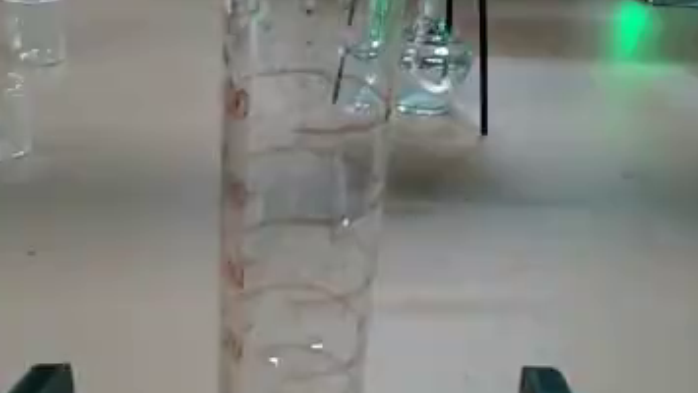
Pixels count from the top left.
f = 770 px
The in-plane displacement between the gripper axis and the graduated cylinder amounts to 0.002 m to the right and 0.050 m up.
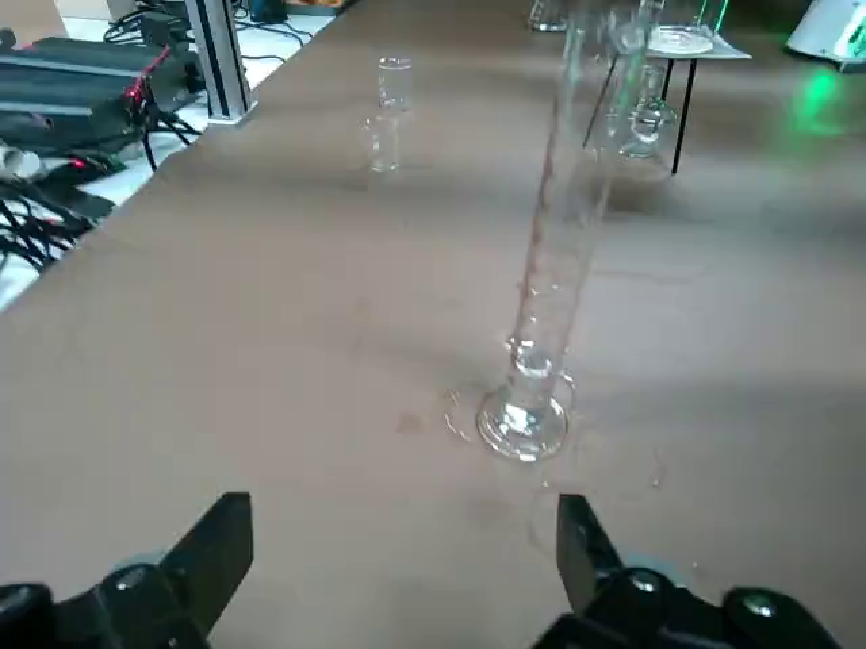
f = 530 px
The in-plane displacement between the gripper axis and the graduated cylinder @ [535, 367] amounts to 0.062 m to the right and 0.013 m up.
